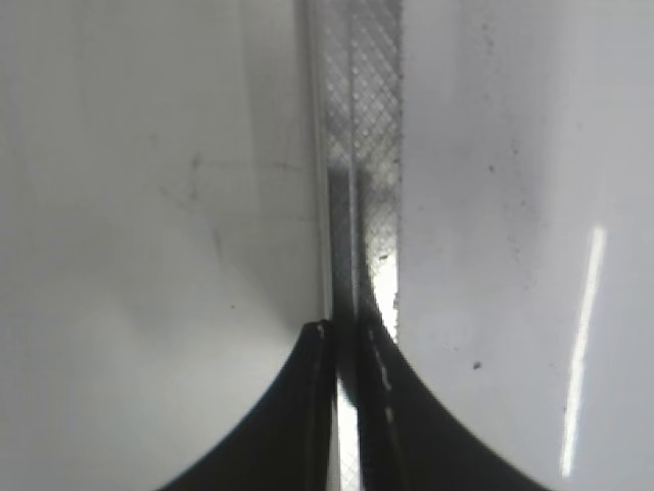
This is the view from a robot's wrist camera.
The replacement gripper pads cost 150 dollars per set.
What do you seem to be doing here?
Gripping or handling something thin and dark
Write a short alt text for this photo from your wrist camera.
A blurry close-up of dark gripper tips at a long, textured grey strip on a pale, marked surface.
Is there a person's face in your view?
No, there isn't.
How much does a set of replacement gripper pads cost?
150 dollars
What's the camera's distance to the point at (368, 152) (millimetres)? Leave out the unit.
105
